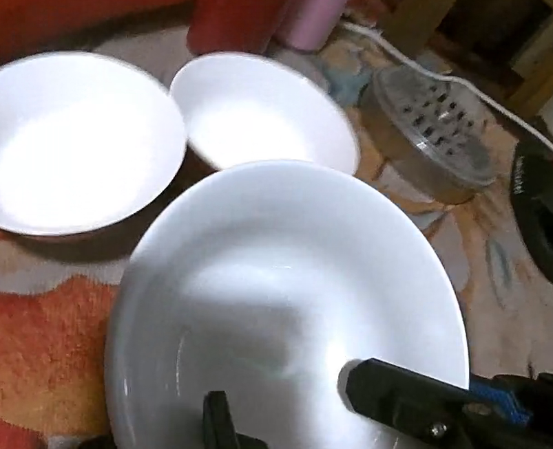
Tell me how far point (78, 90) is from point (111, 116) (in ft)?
0.077

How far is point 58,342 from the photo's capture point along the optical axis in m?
0.164

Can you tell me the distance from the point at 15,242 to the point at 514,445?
213 mm

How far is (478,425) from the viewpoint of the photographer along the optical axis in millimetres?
88

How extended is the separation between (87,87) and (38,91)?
0.025m

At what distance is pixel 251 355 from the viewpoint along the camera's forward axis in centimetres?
13.0

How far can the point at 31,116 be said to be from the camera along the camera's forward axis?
186 millimetres

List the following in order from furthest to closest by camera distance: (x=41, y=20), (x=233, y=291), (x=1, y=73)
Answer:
(x=41, y=20), (x=1, y=73), (x=233, y=291)

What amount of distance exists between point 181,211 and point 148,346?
34 millimetres

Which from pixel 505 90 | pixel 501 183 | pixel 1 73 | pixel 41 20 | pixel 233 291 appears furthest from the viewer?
pixel 505 90

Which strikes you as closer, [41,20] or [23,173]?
[23,173]

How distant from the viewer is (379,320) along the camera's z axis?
0.446ft

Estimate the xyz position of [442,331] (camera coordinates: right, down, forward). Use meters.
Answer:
(0.053, 0.031, 0.124)

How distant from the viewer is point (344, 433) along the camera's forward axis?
0.127 meters

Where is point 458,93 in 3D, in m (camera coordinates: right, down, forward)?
(0.241, -0.174, 0.500)

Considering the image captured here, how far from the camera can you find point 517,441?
0.253 feet

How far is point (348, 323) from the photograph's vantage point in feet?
0.460

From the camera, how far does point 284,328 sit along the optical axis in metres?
0.137

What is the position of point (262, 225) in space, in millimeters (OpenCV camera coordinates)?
(-4, 0, 123)

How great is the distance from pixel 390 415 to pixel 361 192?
0.214 ft

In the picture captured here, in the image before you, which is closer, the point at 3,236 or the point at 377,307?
the point at 377,307

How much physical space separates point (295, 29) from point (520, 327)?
318mm

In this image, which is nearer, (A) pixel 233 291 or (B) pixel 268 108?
(A) pixel 233 291
